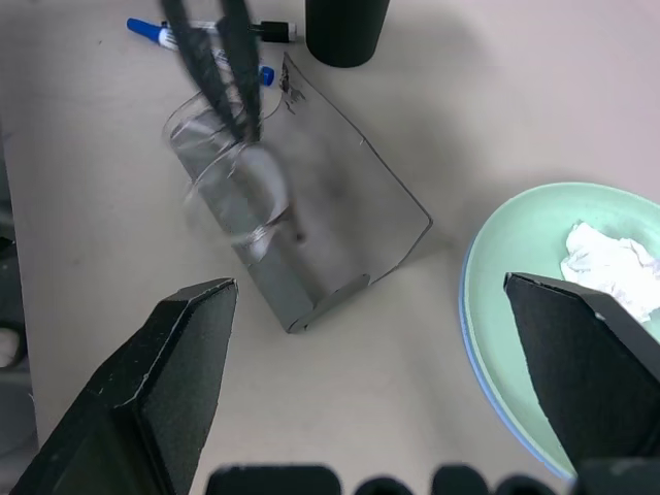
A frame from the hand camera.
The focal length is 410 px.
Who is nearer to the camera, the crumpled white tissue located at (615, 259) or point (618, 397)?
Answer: point (618, 397)
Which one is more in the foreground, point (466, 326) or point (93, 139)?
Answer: point (466, 326)
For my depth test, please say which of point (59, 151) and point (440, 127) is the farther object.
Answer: point (440, 127)
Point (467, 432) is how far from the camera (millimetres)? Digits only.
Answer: 214
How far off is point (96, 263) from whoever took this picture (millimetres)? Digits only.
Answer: 232
